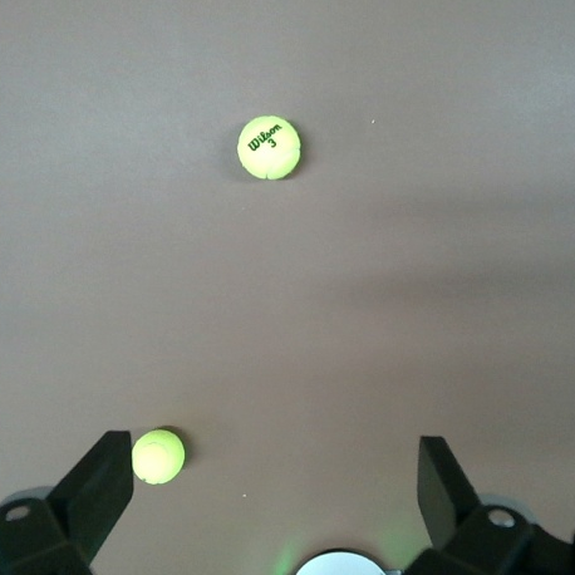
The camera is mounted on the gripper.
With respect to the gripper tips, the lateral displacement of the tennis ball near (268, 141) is 3.1 centimeters to the left.
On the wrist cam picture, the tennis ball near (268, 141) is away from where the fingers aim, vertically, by 17.6 centimeters up.
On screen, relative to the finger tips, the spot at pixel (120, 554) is lower.
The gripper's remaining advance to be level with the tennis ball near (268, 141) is 36.4 centimeters.
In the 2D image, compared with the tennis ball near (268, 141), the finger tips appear lower.
